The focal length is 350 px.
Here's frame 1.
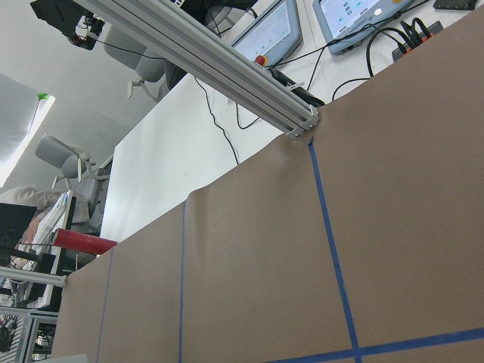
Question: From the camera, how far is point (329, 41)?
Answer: About 80.3 centimeters

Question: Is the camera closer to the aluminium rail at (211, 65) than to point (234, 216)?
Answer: Yes

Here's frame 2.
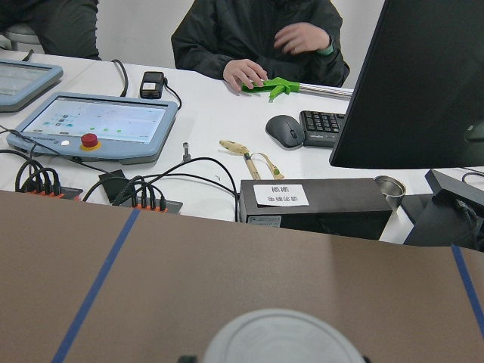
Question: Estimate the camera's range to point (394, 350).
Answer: About 32.9 centimeters

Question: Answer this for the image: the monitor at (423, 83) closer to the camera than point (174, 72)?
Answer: Yes

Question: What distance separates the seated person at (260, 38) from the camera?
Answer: About 109.9 centimeters

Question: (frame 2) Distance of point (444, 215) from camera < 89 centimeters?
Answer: Yes

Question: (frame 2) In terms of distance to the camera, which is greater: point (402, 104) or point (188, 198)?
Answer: Point (188, 198)

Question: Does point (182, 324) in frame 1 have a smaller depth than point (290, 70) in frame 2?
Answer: Yes

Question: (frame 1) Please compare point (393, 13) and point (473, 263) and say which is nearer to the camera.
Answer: Point (473, 263)

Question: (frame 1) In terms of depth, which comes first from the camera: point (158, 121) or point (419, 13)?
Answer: Point (419, 13)

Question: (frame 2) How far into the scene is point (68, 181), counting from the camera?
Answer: About 63.1 centimeters

